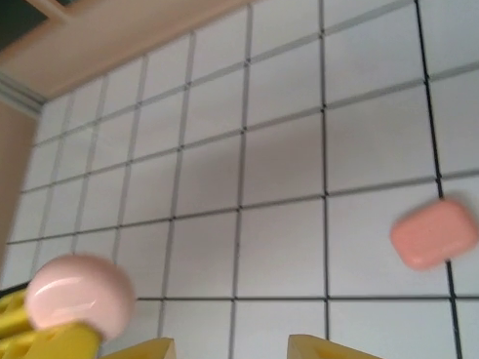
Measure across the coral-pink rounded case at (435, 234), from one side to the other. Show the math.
Physical size ~ 4.3 cm
Edges: (422, 209), (447, 258)
Size in pixels = sqrt((447 - 422)**2 + (258 - 209)**2) = 55 px
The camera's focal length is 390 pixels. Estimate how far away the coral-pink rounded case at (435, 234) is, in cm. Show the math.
Distance = focal length * physical size / size in pixels = 390 * 4.3 / 55 = 30.5 cm
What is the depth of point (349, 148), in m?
0.380
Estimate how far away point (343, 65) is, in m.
0.413
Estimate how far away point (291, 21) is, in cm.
47.6
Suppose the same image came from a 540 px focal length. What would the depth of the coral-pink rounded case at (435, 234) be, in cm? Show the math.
Distance = focal length * physical size / size in pixels = 540 * 4.3 / 55 = 42.2 cm
